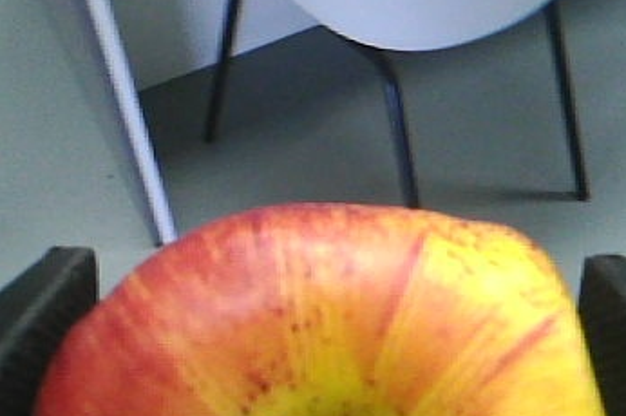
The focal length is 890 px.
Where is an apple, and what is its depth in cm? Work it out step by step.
Position in the image: (330, 368)
Edge pixels: (47, 379), (594, 379)
Size in the image = 594 - 47 = 547 px
Physical size ≈ 6.0 cm
Depth = focal length · physical size / size in the image = 890 · 6.0 / 547 = 9.8 cm
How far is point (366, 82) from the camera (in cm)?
162.1
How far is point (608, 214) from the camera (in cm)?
145.4
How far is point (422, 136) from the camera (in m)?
1.554
